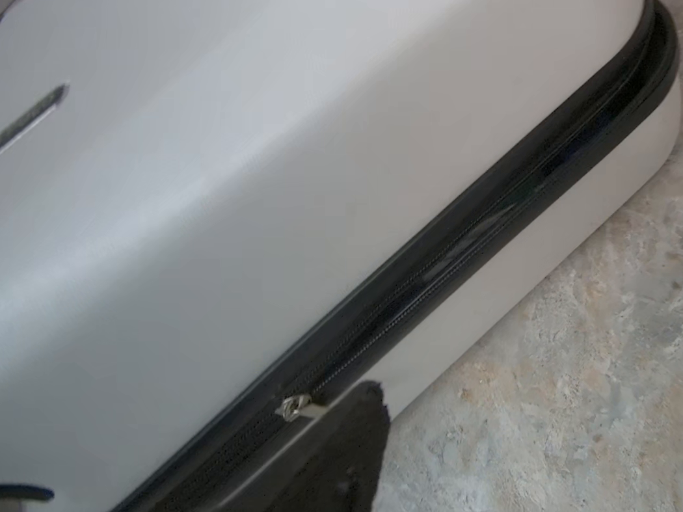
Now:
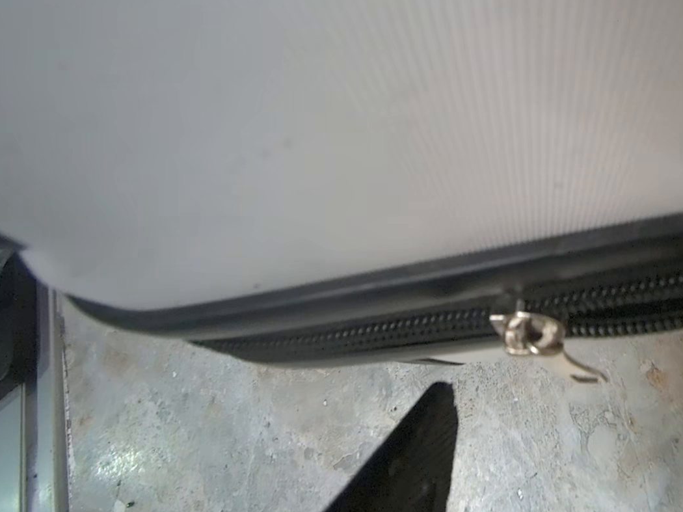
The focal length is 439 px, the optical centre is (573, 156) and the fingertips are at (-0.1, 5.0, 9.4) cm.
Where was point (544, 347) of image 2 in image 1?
[304, 404]
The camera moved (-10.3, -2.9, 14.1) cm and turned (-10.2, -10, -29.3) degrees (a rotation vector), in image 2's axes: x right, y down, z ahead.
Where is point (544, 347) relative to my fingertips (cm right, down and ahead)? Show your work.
Same point in image 1: (304, 404)
Lens distortion: small
Corrected for the turn = (304, 404) rotated by (10.2, 10, 29.3) degrees = (354, 176)
Parallax in x = 354 - 544 = -190 px
Pixels from centre = 354 - 573 = -219 px
Depth = (focal length · move right - pixels from centre · move ahead) / parallax = (439 · (-10.3) - (-219) · 14.1) / (-190) = (-4521.7 - (-3087.9)) / (-190) = -1433.8 / (-190) = 7.5 cm
Right of the camera ≈ -0.5 cm
Down from the camera ≈ 3.0 cm
From the fingertips = (right, down, depth) - fingertips = (-0.5, 3.0, 7.5) - (-0.1, 5.0, 9.4) = (-0.4, -2.0, -1.9) cm
Between the fingers? no
